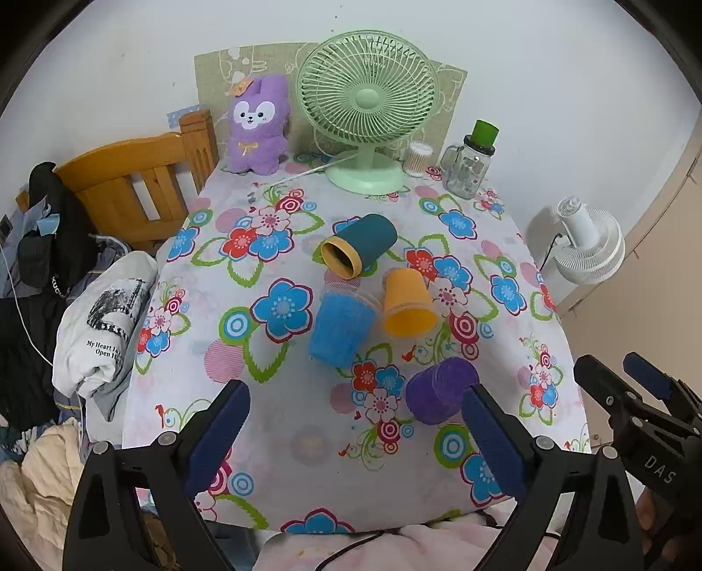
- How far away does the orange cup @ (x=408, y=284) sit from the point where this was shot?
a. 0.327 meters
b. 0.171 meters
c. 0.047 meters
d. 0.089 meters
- a
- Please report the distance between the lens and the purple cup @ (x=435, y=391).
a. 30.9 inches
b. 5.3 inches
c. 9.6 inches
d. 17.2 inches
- c
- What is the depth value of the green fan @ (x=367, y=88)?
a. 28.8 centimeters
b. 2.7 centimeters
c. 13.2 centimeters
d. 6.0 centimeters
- a
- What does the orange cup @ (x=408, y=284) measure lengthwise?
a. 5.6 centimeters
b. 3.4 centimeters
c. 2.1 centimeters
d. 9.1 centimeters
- d
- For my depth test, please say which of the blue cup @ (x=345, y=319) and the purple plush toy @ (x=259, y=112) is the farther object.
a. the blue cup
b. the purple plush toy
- b
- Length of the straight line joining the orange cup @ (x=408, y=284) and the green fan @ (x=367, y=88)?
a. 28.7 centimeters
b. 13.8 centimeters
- a
